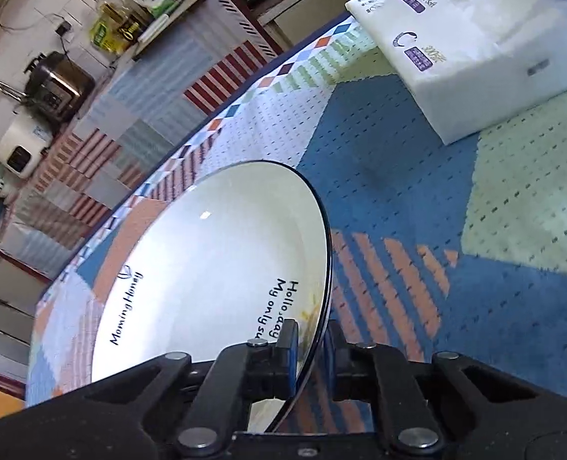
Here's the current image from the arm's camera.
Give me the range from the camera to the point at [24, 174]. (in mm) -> About 1255mm from the camera.
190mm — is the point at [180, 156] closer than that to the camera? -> No.
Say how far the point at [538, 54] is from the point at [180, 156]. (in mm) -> I'd say 342mm.
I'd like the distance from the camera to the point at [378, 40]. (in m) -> Somewhere near 0.187m.
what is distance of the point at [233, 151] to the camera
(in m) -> That's 0.318m.
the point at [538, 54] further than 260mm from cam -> No.
